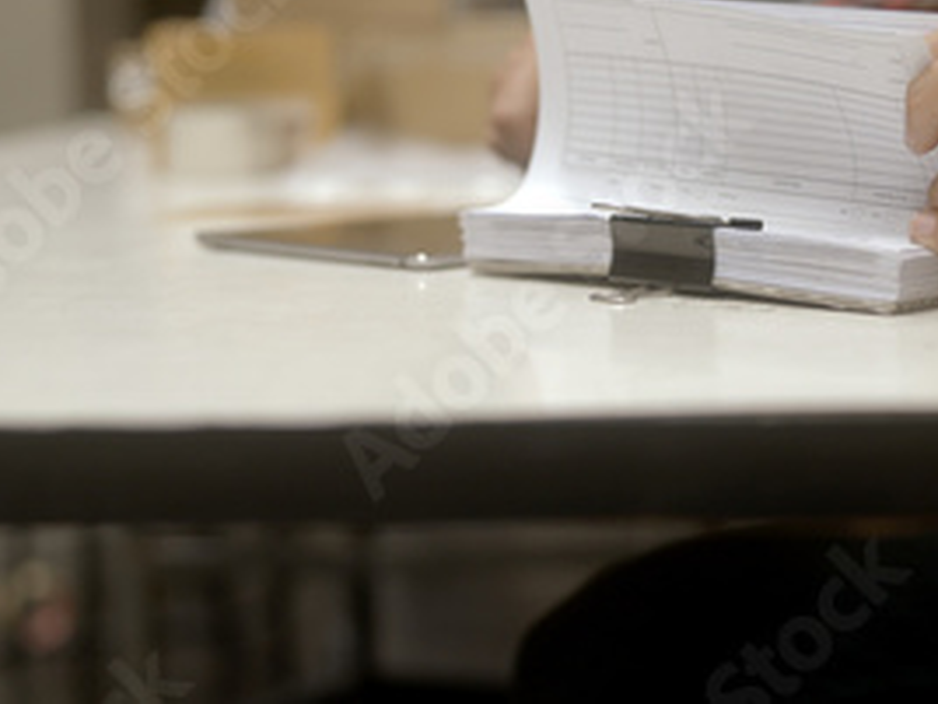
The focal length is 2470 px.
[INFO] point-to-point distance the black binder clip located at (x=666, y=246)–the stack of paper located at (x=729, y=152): 0.042 m
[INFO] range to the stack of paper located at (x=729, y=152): 0.911 m
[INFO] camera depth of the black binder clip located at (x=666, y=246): 0.911 m
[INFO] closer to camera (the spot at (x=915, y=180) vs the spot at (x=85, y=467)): The spot at (x=85, y=467)
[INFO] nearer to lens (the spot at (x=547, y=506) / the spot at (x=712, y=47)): The spot at (x=547, y=506)
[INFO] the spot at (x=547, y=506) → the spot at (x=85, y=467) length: 0.138 m
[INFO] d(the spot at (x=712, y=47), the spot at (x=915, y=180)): 0.087 m
